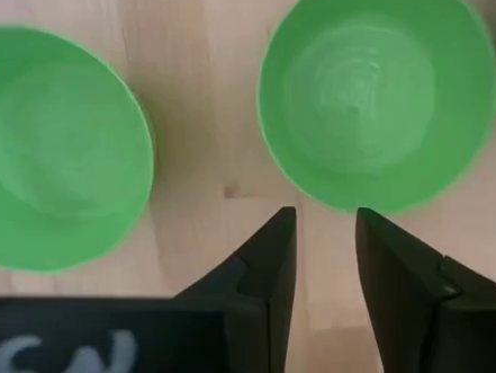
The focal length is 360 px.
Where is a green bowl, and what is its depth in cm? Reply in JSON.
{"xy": [378, 86], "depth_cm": 22.2}
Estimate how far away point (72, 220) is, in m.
0.220
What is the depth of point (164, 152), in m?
0.222
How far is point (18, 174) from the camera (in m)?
0.215
